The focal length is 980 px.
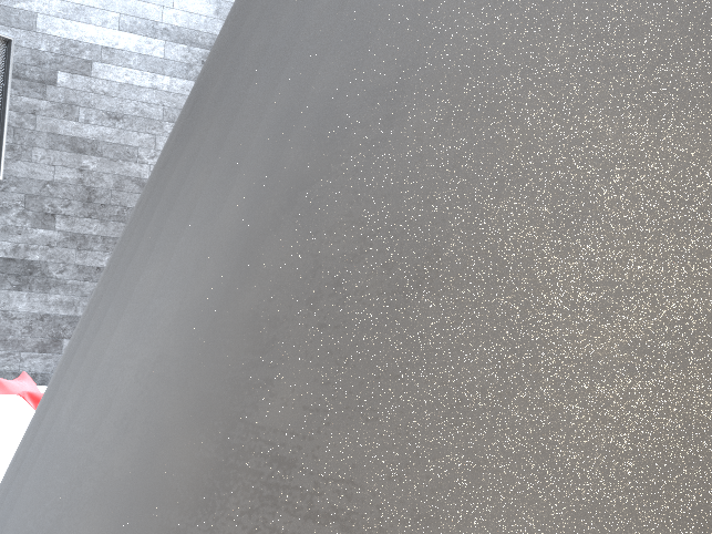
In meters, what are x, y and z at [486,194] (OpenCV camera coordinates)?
(0.03, -0.02, 0.21)

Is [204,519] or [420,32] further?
[420,32]

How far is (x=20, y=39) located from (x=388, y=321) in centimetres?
547

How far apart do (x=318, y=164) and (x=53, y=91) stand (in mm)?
5384

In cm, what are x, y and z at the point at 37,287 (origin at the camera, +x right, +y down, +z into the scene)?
(-166, 11, 528)

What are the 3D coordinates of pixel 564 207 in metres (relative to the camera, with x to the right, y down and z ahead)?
(0.04, -0.01, 0.20)

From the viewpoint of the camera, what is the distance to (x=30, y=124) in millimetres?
5287

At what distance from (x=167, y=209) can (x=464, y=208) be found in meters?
0.16

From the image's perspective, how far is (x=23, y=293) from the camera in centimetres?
526

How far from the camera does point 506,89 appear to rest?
22cm

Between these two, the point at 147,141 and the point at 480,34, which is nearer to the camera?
the point at 480,34

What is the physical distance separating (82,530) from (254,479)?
0.25ft

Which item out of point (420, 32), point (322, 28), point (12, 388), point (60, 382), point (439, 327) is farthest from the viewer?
point (12, 388)

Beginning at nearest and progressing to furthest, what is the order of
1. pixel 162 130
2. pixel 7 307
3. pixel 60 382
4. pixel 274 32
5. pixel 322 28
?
pixel 322 28 → pixel 274 32 → pixel 60 382 → pixel 7 307 → pixel 162 130

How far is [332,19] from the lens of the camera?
0.30m

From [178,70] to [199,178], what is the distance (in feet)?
17.9

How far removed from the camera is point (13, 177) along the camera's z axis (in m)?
5.25

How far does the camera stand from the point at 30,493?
33cm

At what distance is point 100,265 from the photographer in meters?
5.42

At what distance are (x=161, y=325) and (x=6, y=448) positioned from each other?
3591 mm

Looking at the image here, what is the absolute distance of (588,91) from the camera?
21cm

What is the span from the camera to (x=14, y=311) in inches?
206
